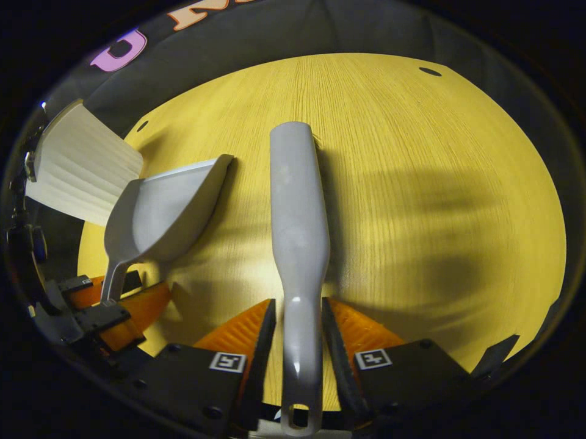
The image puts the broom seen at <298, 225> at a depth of 0.12 m.
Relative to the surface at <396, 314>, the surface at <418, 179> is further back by 0.04 m.
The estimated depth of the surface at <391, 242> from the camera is 0.17 m.
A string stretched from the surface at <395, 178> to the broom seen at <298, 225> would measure 0.14 m.
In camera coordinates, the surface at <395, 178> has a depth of 0.19 m.
